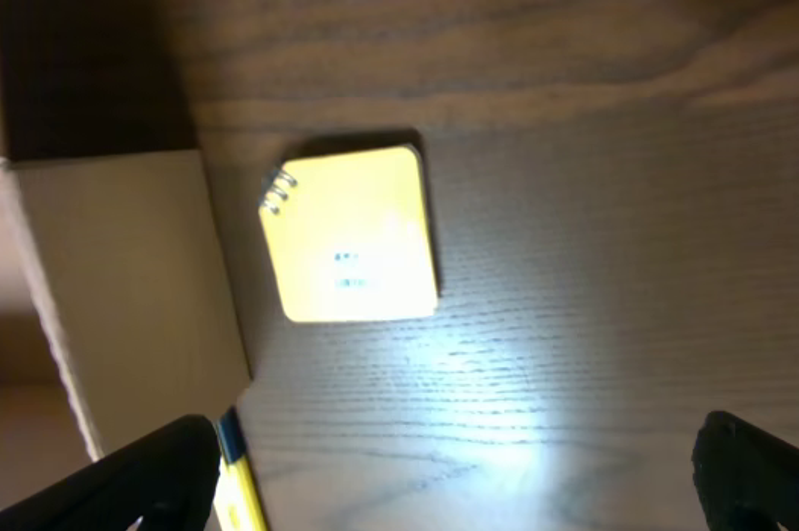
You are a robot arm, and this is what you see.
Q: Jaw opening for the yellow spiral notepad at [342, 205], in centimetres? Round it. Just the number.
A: 8
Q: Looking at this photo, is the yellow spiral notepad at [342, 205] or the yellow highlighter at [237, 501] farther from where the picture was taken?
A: yellow highlighter
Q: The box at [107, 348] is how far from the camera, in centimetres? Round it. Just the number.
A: 18
